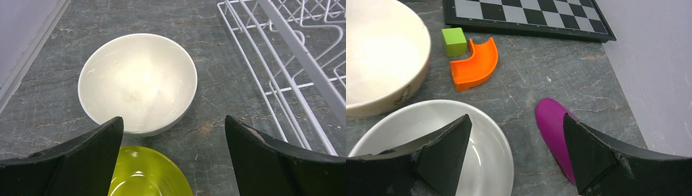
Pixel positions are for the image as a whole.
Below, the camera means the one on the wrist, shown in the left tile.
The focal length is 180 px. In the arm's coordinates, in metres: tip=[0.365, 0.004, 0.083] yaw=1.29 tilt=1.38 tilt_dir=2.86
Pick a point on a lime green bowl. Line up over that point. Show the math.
Lime green bowl: at (148, 173)
Spot straight below the gripper: (173, 123)
Offset right in the image ≈ -0.027 m
Offset up in the image ≈ -0.036 m
Image right, in the arm's axes = (cos(yaw), sin(yaw)) = (cos(1.29), sin(1.29)) = (0.277, 0.961)
Image up, in the arm's axes = (-sin(yaw), cos(yaw)) = (-0.961, 0.277)
Move = offset right * image right + offset up * image up = -0.027 * (0.277, 0.961) + (-0.036) * (-0.961, 0.277) = (0.027, -0.036) m
Goal = tip + move = (0.365, 0.004) + (0.027, -0.036) = (0.392, -0.032) m
Length of the move = sqrt(0.027^2 + (-0.036)^2) = 0.045 m
Lined up before the move (within 0.02 m)? 0.045 >= 0.02, so no
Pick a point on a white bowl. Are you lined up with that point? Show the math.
White bowl: at (138, 83)
Spot straight below the gripper: (173, 123)
Offset right in the image ≈ -0.046 m
Offset up in the image ≈ 0.069 m
Image right, in the arm's axes = (cos(yaw), sin(yaw)) = (cos(1.29), sin(1.29)) = (0.277, 0.961)
Image up, in the arm's axes = (-sin(yaw), cos(yaw)) = (-0.961, 0.277)
Move = offset right * image right + offset up * image up = -0.046 * (0.277, 0.961) + 0.069 * (-0.961, 0.277) = (-0.079, -0.025) m
Goal = tip + move = (0.365, 0.004) + (-0.079, -0.025) = (0.286, -0.021) m
Length of the move = sqrt((-0.079)^2 + (-0.025)^2) = 0.083 m
Lined up (within 0.02 m)? 0.083 >= 0.02, so no
